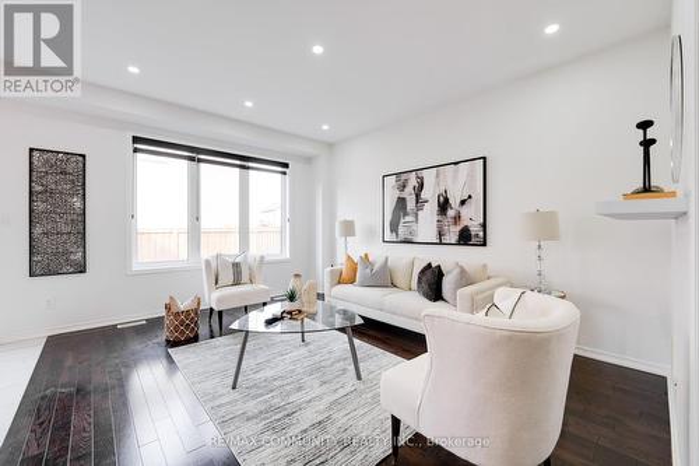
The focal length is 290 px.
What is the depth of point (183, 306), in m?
3.238
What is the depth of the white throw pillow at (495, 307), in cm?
153.2
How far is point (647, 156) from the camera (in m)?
1.541
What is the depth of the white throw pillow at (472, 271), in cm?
319.9
